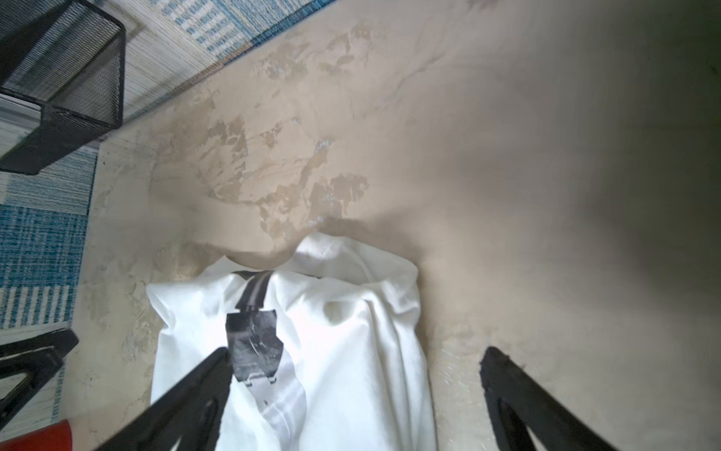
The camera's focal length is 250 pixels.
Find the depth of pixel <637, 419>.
Around 12.3cm.

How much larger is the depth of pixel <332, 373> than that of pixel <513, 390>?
Around 8.3cm.

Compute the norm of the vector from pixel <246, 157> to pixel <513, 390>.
Around 30.0cm.

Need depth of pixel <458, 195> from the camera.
Around 17.6cm.

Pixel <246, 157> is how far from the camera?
Around 29.1cm.

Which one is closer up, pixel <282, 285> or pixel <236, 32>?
Pixel <282, 285>.

